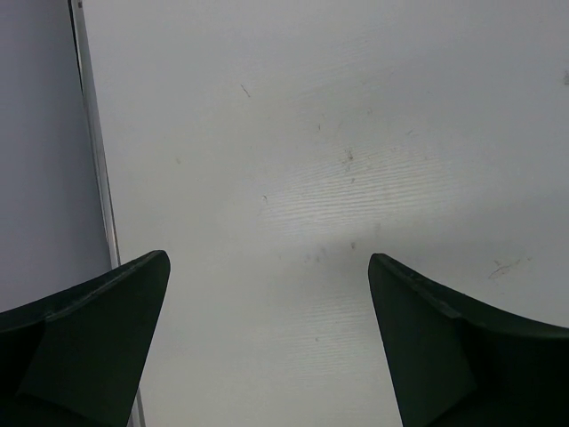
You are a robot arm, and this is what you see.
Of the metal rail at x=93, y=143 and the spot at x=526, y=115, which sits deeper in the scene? The metal rail at x=93, y=143.
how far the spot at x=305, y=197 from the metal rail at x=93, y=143 29.1 centimeters.
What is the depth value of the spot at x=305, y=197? 35.2 centimeters.
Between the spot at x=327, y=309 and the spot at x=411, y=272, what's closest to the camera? The spot at x=411, y=272.
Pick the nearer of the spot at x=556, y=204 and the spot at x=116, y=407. The spot at x=116, y=407.
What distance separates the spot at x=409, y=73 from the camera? 32.3 centimeters.
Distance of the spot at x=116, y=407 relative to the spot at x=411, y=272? 10.2 centimeters.
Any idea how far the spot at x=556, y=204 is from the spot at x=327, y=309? 22.0 centimeters.
